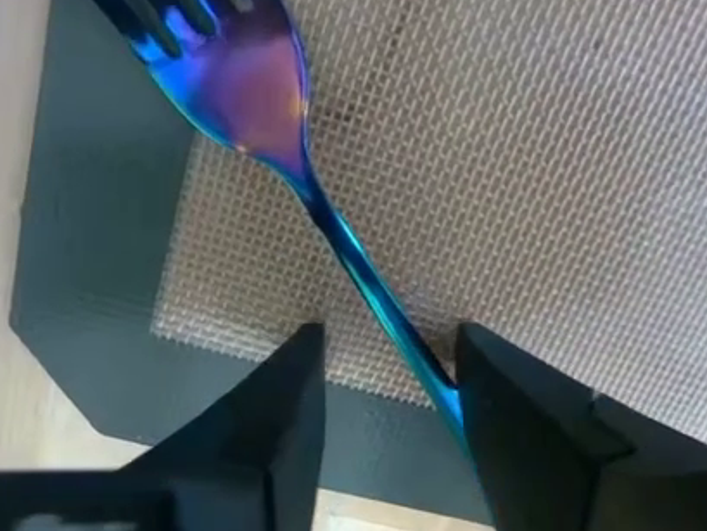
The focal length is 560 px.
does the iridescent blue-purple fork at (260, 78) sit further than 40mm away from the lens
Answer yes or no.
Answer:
yes
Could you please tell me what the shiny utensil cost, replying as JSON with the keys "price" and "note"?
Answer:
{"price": null, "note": "The price can't be told from the photo."}
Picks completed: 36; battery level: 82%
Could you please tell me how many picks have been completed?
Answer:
36 picks have been completed.
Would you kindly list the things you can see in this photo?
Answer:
Iridescent fork, woven mat, dark grey board, pale surface, black gripper fingers
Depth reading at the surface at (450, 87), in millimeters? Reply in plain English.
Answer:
Estimated at 91mm.
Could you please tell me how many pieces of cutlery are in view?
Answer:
There is one piece of cutlery in view.
